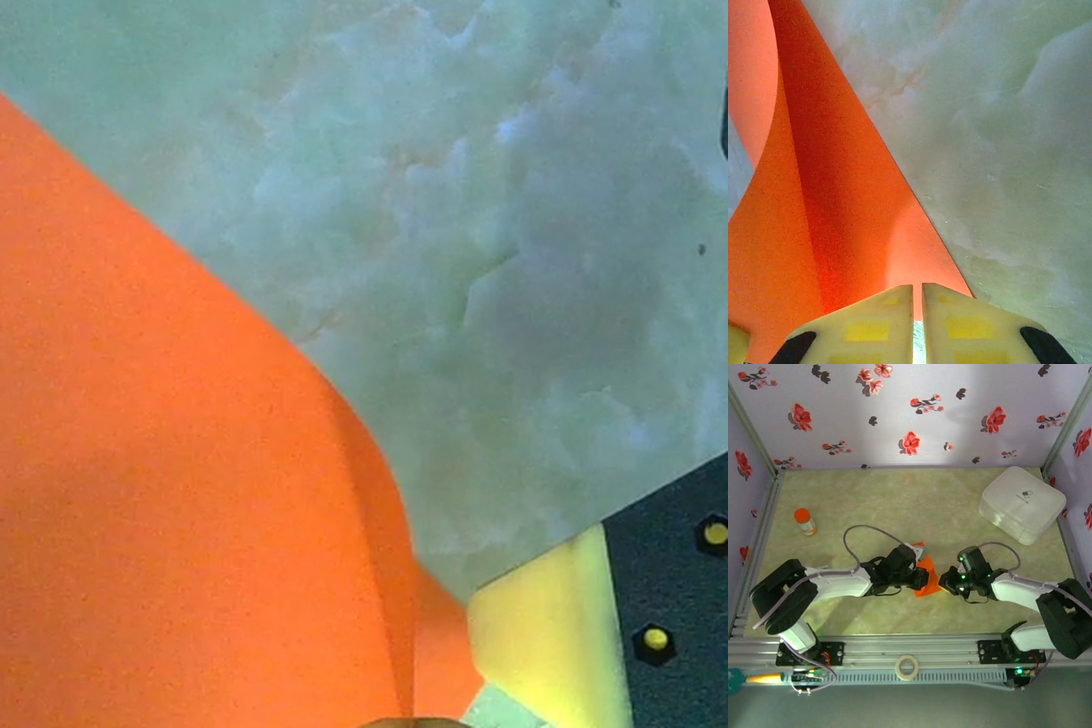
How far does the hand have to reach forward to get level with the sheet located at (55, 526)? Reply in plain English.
Roughly 37 mm.

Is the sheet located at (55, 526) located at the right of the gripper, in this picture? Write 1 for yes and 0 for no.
0

